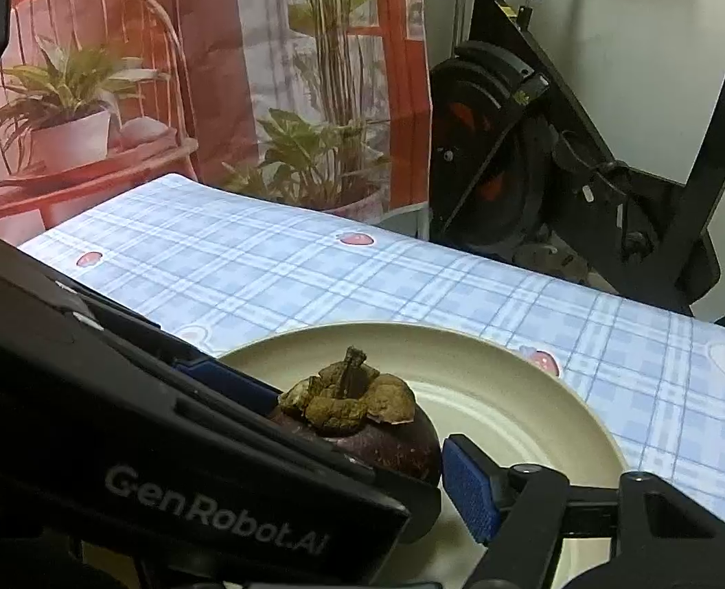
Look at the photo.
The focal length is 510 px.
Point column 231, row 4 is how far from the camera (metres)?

0.769 metres

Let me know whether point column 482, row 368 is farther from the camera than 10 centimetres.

yes

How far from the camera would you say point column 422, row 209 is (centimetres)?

117.4 centimetres

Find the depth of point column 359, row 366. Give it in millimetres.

143 millimetres

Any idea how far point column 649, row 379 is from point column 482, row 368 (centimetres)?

9.7 centimetres

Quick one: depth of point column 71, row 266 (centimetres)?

37.6 centimetres

